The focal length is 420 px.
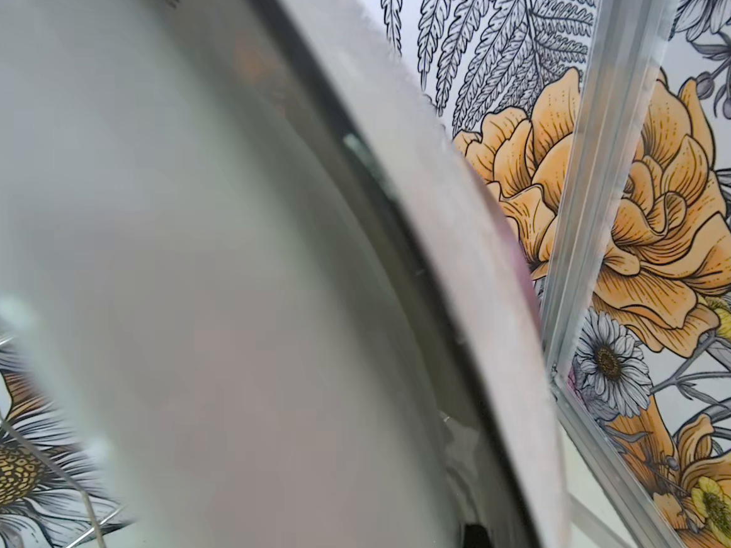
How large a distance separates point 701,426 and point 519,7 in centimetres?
36.1

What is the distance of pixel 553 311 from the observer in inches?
18.85

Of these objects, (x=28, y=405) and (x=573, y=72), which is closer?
(x=573, y=72)

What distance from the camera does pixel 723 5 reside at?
9.39 inches

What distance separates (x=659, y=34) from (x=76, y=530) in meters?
0.673

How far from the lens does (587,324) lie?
0.463 meters

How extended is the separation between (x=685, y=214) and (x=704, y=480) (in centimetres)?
24.0

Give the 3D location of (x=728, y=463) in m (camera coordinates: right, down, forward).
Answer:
(0.314, 0.154, 0.304)

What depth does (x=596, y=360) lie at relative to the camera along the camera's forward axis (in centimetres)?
45.9

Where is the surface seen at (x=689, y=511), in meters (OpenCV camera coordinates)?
(0.332, 0.229, 0.364)

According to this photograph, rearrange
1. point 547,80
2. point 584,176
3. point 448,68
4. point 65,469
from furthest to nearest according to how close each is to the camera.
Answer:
point 65,469, point 584,176, point 547,80, point 448,68

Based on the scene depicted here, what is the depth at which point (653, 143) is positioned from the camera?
1.026 ft

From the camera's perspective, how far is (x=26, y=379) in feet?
1.176

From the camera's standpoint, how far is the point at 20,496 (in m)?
0.425

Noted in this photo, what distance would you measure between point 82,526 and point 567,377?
1.873ft

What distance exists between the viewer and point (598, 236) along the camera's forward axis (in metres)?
0.392

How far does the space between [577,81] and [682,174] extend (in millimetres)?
109

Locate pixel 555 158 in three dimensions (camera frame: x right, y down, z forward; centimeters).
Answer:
(17.6, -9.8, 37.0)

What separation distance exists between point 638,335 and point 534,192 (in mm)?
172

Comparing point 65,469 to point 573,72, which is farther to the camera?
point 65,469

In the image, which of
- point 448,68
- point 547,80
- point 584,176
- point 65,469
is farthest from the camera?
point 65,469

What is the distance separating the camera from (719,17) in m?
0.242

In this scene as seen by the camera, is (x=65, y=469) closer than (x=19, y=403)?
No
